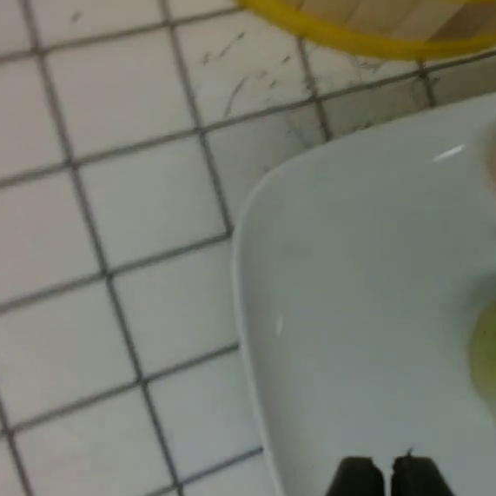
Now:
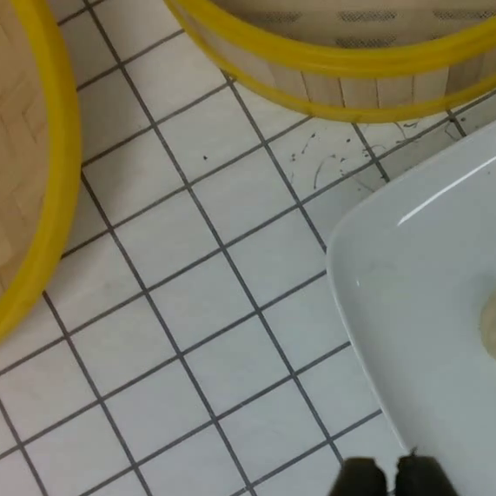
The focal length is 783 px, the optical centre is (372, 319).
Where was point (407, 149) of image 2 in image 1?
[361, 98]
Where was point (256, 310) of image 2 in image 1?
[104, 273]
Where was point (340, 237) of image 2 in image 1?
[260, 198]
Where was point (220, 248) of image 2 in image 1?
[67, 163]
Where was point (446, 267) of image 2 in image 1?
[383, 272]
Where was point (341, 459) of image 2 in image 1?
out of view
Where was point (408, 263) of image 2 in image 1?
[336, 257]
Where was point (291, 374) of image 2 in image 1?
[138, 380]
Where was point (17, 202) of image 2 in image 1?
out of view
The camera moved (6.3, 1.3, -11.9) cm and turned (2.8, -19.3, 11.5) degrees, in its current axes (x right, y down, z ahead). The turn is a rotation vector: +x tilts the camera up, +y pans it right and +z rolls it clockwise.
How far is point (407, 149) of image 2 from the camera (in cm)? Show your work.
In image 1: (361, 98)
Lens distortion: small
With the camera's turn undone = (361, 98) rotated by (-2.8, 19.3, -11.5) degrees = (588, 110)
Shift in x = 588 - 407 = 181 px
Pixels from centre = 588 - 372 = 216 px
Depth = (focal length * move right - pixels from centre * move ahead) / shift = (783 * 6.3 - 216 * (-11.9)) / 181 = (4932.9 - (-2570.4)) / 181 = 7503.3 / 181 = 41.5 cm
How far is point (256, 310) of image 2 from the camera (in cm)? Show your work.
In image 1: (104, 273)
Lens distortion: small
With the camera's turn undone = (104, 273) rotated by (-2.8, 19.3, -11.5) degrees = (376, 339)
Shift in x = 376 - 256 = 120 px
Pixels from centre = 376 - 372 = 4 px
Depth = (focal length * move right - pixels from centre * move ahead) / shift = (783 * 6.3 - 4 * (-11.9)) / 120 = (4932.9 - (-47.6)) / 120 = 4980.5 / 120 = 41.5 cm
